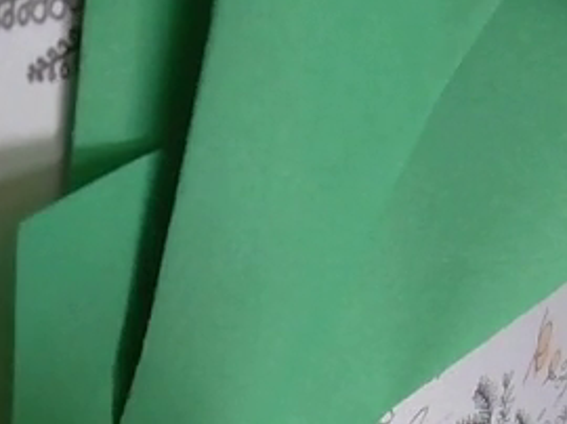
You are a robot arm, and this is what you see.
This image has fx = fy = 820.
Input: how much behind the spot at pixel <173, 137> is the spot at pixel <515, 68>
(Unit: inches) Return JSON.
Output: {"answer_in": 0.9}
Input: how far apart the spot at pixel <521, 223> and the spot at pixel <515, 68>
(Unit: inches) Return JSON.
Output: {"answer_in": 0.8}
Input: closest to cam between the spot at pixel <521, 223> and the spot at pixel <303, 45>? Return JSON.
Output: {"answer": "spot at pixel <303, 45>"}
